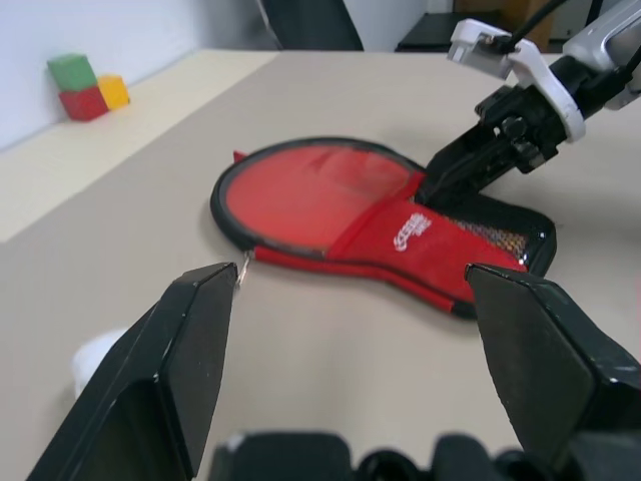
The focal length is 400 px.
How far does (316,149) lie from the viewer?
42.0 centimetres

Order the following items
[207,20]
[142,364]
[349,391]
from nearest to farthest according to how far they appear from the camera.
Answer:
[142,364] < [349,391] < [207,20]

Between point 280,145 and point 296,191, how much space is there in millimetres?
98

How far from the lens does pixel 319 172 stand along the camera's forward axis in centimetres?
38.3

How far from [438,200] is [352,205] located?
70 millimetres

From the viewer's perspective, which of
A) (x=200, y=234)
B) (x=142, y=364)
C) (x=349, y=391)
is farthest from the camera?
(x=200, y=234)

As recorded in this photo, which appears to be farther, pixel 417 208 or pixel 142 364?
pixel 417 208

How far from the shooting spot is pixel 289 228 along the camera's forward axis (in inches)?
12.48

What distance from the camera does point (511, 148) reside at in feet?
0.935

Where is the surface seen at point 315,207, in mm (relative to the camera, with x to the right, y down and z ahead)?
(-4, -30, 337)

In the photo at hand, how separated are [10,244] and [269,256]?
26.9 centimetres

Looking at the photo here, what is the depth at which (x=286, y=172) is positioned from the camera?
0.389 metres

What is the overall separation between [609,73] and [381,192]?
0.179m

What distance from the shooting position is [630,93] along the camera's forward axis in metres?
0.268

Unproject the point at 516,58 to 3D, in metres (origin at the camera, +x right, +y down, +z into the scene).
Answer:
(0.131, -0.124, 0.260)

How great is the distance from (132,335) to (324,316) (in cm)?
21.0

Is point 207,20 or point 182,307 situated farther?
point 207,20

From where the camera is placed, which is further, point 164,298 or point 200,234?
point 200,234

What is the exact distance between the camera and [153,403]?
0.059 meters

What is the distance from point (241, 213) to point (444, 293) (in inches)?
7.11

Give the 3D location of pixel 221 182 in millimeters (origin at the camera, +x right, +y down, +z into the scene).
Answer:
(-96, -59, 384)

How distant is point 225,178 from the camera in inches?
15.30

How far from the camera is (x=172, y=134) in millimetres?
528
